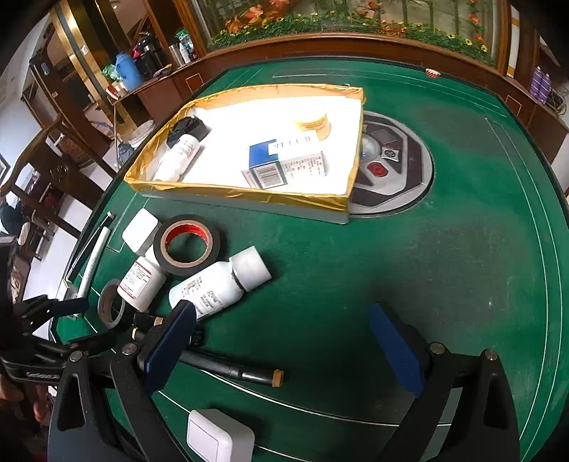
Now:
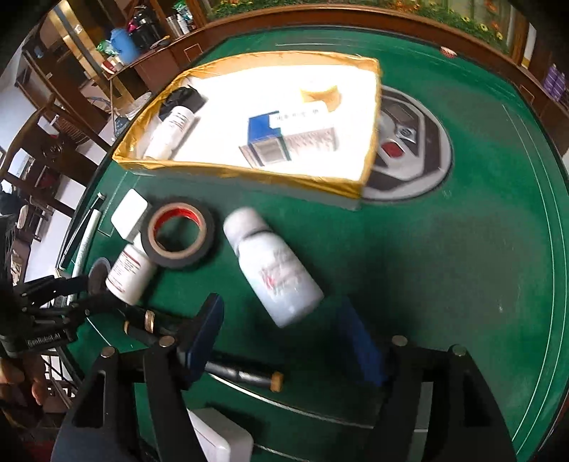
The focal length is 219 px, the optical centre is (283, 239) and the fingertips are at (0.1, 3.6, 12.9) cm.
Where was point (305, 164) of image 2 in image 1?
[299, 185]
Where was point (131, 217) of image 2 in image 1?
[141, 234]
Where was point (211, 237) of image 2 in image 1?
[217, 250]
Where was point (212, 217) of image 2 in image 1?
[218, 232]
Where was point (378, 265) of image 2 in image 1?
[367, 272]
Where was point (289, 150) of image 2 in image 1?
[285, 174]
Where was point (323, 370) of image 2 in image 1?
[322, 368]
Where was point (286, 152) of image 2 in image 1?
[282, 176]
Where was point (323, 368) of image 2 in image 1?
[322, 366]
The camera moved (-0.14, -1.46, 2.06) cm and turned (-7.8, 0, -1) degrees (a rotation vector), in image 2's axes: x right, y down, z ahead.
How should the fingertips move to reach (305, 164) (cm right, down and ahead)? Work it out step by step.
Same point in image 1: (299, 185)
Lens distortion: too large to triangulate
Depth by eye: about 17.7 cm
Right of the camera: about 1.9 cm
Down from the camera: about -6.4 cm
From the fingertips = (right, down, depth) - fingertips = (1.9, -6.4, 17.7) - (0.1, 3.6, 12.9) = (1.8, -10.0, 4.8) cm
If I closed now, would that point be between the fingertips? no
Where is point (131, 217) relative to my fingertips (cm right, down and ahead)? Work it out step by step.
Same point in image 1: (141, 234)
Lens distortion: too large to triangulate
Depth by eye: about 17.9 cm
Right of the camera: about -15.2 cm
Down from the camera: about -2.2 cm
From the fingertips = (right, down, depth) - fingertips = (-15.2, -2.2, 17.9) - (0.1, 3.6, 12.9) = (-15.3, -5.8, 5.0) cm
If I closed now, would that point be between the fingertips? no
